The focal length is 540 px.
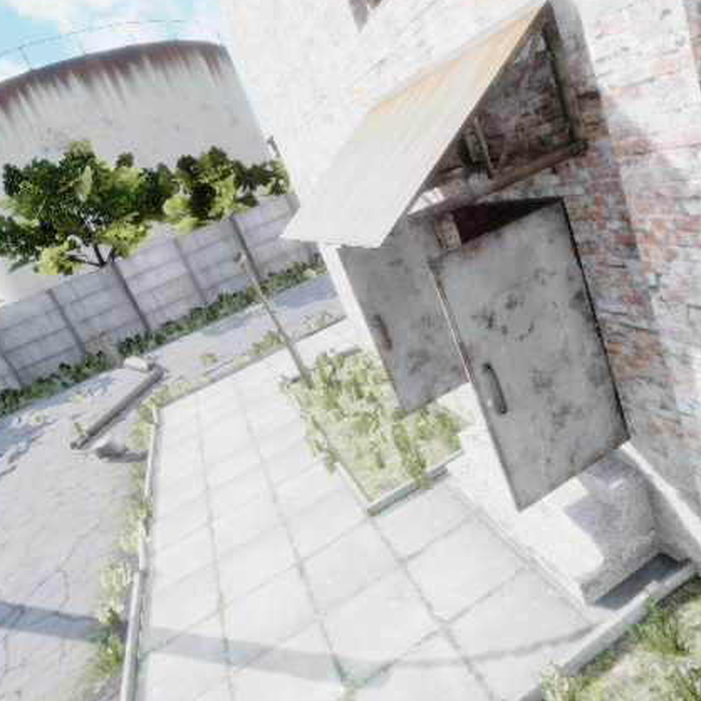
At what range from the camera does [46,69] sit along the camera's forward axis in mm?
74152

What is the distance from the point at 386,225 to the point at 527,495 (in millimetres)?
2551

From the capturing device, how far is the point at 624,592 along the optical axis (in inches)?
186

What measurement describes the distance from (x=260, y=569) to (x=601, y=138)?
6.19 metres

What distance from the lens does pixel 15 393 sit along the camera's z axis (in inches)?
949

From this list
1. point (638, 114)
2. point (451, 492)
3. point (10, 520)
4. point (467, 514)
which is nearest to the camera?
point (638, 114)

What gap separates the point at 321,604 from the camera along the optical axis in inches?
240

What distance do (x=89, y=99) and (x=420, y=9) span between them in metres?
88.1

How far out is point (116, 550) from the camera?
893cm

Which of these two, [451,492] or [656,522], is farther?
[451,492]

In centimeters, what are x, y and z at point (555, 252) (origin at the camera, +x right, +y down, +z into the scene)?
(156, -75, 393)

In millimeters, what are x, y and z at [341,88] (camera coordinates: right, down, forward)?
(-109, -3389, 6626)

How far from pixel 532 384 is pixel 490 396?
0.38m

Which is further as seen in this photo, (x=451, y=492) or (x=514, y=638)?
(x=451, y=492)

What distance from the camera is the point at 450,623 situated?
5.21 m

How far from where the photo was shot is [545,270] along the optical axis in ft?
12.9

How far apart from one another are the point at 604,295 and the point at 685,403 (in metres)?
0.95

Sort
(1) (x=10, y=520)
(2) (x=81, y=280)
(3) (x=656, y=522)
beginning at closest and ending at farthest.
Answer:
(3) (x=656, y=522) < (1) (x=10, y=520) < (2) (x=81, y=280)

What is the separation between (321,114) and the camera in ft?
25.5

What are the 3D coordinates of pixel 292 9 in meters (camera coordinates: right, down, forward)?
(-0.77, -4.61, 6.88)

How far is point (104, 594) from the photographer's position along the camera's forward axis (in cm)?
797

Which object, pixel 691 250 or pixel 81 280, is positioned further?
pixel 81 280

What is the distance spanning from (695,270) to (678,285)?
6.7 inches
